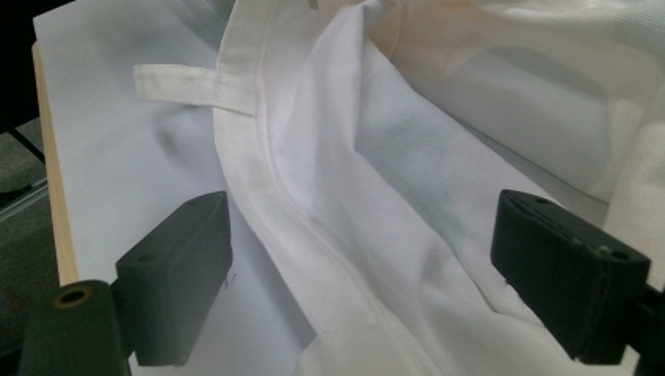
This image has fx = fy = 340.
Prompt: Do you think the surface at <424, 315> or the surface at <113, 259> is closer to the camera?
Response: the surface at <424, 315>

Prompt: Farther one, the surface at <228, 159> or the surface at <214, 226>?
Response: the surface at <228, 159>

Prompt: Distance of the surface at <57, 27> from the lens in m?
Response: 0.417 m

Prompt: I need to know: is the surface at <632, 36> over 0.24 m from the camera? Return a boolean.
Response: false

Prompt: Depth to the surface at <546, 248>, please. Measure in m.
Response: 0.075 m

